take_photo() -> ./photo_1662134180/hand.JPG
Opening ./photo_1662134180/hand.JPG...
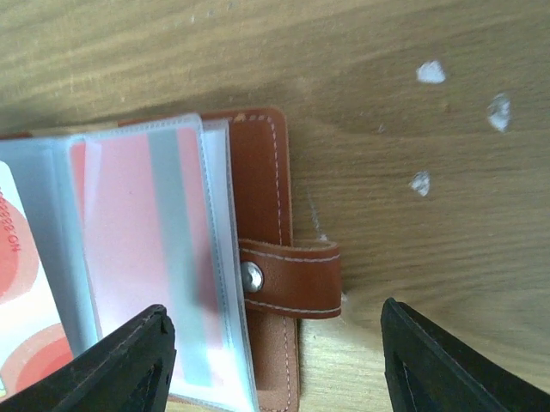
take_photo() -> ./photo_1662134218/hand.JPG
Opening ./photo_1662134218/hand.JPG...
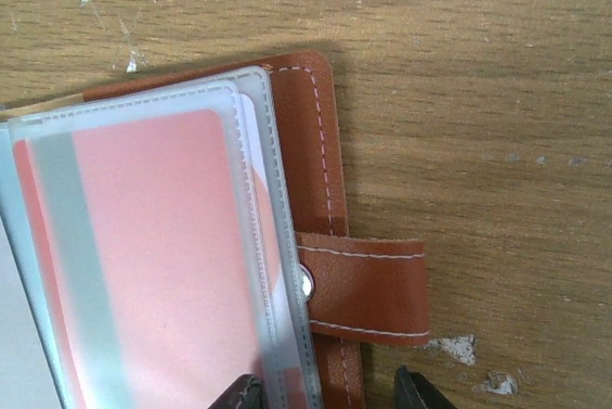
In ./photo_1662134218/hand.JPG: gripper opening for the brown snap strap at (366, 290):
2.3 cm.
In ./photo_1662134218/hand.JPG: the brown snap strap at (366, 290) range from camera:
8.5 cm.
